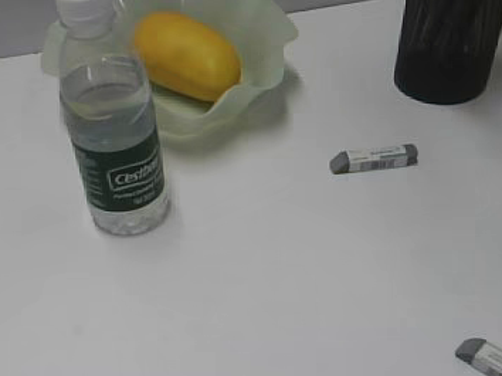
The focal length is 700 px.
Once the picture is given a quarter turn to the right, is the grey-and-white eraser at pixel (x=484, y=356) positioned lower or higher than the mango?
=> lower
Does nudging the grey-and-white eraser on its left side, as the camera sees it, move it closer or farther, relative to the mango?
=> farther
